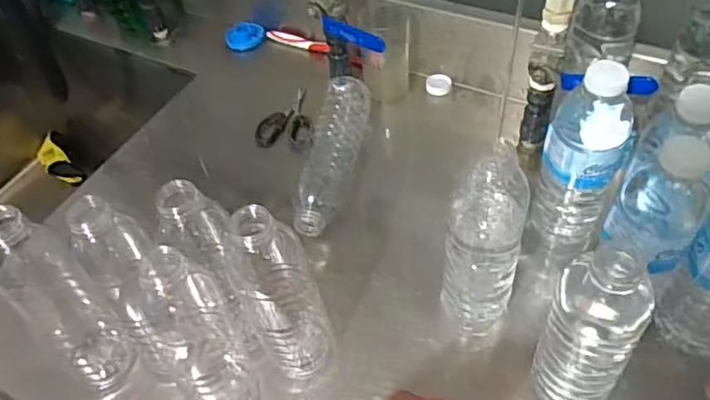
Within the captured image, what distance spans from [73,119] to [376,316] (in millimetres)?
968

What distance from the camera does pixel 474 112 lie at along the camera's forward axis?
75.7 cm

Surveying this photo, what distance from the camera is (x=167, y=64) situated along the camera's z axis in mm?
900

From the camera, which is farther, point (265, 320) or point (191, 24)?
point (191, 24)

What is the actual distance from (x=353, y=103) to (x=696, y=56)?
13.73 inches

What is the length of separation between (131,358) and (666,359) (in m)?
0.487

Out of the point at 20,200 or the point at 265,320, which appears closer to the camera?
the point at 265,320

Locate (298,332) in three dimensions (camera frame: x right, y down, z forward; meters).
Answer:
(-0.052, 0.122, 0.554)

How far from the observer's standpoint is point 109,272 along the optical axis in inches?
17.74

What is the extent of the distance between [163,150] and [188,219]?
1.190ft

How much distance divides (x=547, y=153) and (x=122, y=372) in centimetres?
43.9

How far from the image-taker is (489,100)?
753 mm

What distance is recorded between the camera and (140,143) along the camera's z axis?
0.775 metres

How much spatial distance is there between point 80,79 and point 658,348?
0.948 metres

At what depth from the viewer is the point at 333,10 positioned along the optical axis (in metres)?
0.674

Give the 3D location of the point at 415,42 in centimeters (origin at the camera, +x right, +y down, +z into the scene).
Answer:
(7.7, -19.8, 75.7)

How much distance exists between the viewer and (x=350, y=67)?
0.749 metres

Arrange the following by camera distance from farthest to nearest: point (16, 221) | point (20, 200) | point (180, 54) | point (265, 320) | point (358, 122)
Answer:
point (20, 200) > point (180, 54) > point (358, 122) > point (265, 320) > point (16, 221)

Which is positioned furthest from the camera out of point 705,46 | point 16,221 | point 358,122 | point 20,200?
point 20,200

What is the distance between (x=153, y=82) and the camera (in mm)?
931

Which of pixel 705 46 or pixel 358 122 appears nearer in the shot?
pixel 705 46

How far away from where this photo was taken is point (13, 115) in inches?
48.97

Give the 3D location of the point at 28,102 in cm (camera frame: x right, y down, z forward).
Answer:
(-64.6, -19.3, 118.7)
